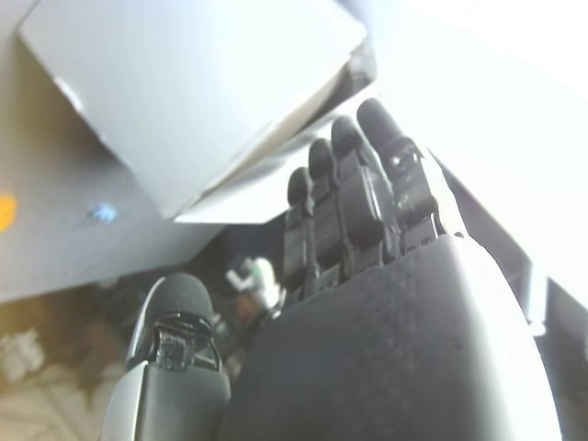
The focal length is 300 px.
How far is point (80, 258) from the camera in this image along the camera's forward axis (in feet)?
1.481

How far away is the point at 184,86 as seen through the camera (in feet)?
0.526

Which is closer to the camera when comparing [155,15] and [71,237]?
[155,15]

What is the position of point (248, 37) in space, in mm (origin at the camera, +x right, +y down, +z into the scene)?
(-34, -102, 156)

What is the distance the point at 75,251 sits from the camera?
1.409ft

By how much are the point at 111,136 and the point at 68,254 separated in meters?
0.356

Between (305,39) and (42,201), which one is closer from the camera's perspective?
(305,39)

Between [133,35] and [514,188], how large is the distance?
1.442 ft

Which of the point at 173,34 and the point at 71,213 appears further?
the point at 71,213

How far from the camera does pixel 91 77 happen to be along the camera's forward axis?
17.0cm

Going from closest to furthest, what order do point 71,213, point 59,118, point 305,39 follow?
1. point 305,39
2. point 59,118
3. point 71,213

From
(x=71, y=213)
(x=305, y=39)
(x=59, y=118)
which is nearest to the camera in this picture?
(x=305, y=39)

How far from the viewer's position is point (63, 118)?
0.846ft

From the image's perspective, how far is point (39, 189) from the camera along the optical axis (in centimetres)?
30.0

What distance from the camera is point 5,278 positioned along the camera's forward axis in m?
0.364

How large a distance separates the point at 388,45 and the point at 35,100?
0.368m

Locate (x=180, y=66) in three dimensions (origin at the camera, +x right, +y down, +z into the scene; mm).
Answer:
(-72, -90, 161)

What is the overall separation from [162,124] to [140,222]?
1.282ft

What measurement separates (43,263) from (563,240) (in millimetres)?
701

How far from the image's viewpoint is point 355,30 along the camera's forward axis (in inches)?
5.83

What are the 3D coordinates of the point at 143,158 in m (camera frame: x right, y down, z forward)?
(-0.093, -0.042, 0.165)

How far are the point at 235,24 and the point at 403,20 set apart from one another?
0.251 m

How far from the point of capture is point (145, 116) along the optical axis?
16.4 cm
